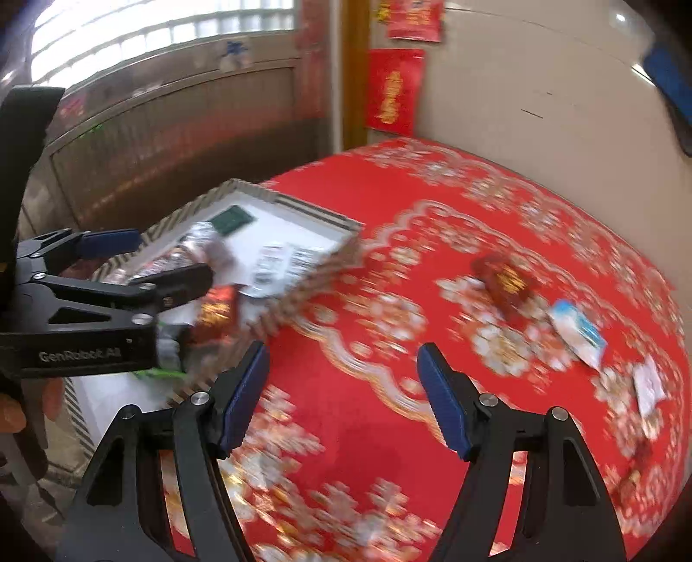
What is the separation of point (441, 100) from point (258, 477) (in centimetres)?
75.9

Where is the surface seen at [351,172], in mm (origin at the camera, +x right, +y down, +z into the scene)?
(15, -186, 426)

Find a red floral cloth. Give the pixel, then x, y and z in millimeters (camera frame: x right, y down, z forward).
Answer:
(433, 242), at (105, -46, 295)

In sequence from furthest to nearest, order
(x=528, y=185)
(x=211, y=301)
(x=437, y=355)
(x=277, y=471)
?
(x=528, y=185)
(x=211, y=301)
(x=277, y=471)
(x=437, y=355)

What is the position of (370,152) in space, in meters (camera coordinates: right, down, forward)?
(0.058, -0.268, 0.502)

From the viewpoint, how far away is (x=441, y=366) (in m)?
0.09

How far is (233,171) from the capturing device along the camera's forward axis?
22.17 inches

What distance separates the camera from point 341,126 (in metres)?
0.68

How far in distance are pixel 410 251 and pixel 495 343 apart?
13.4cm

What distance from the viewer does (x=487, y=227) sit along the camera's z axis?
0.32 meters

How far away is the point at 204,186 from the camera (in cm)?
52.6

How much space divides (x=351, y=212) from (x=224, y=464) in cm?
30.8

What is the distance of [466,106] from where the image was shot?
0.48 m

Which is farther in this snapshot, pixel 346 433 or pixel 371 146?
pixel 371 146

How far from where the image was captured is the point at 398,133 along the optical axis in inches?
24.83

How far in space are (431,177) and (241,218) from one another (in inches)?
12.70

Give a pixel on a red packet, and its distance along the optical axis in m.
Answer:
(504,281), 0.219 m

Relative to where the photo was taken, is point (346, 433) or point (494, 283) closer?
point (346, 433)

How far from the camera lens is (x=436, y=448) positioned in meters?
0.15
